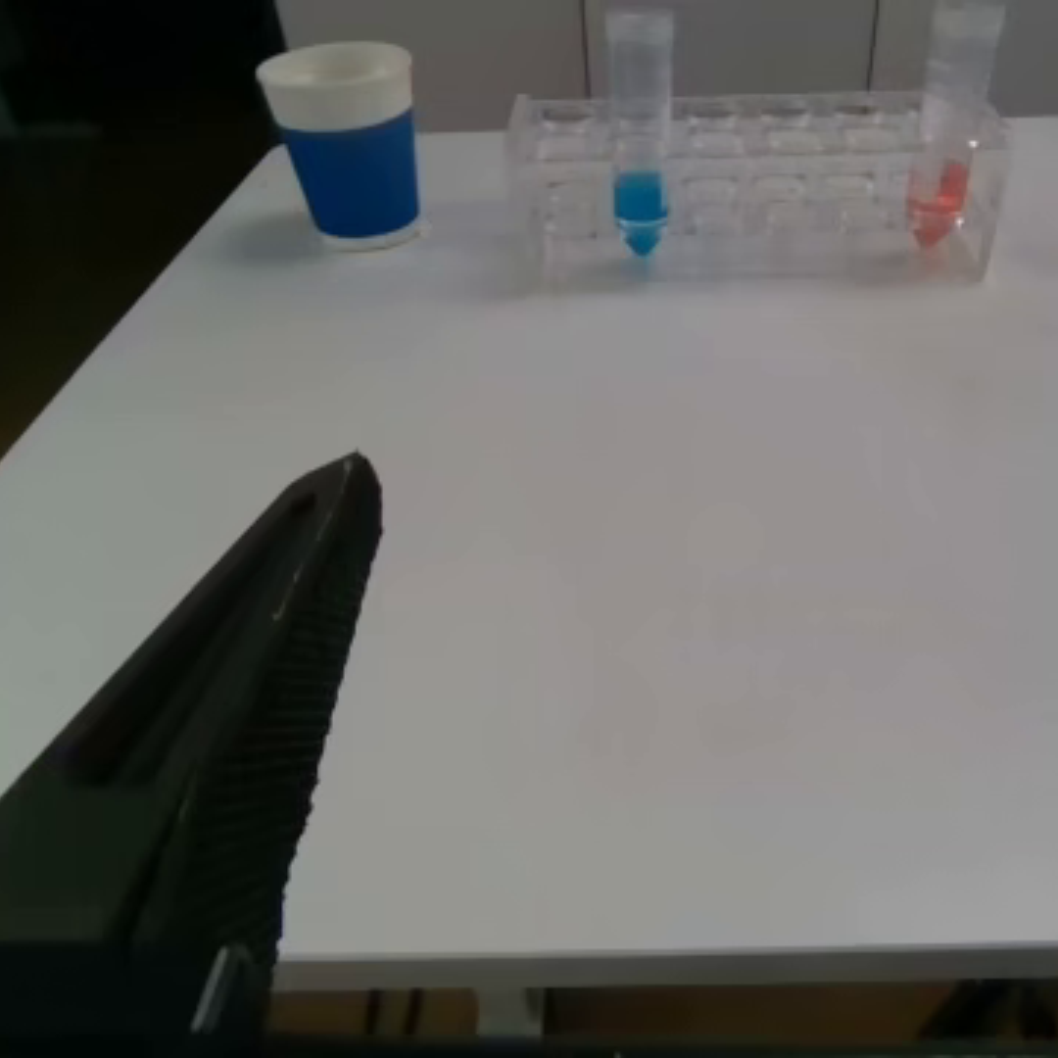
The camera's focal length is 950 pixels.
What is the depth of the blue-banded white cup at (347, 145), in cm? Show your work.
Real size ≈ 6.4 cm
Edge pixels: (288, 149), (414, 142)
Size in the image = sqrt((414 - 288)^2 + (149 - 142)^2) = 126 px
Distance = focal length * real size / size in the image = 950 * 6.4 / 126 = 48.3 cm
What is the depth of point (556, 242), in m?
0.48
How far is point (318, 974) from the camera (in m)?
0.23
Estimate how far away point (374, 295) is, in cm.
48.4
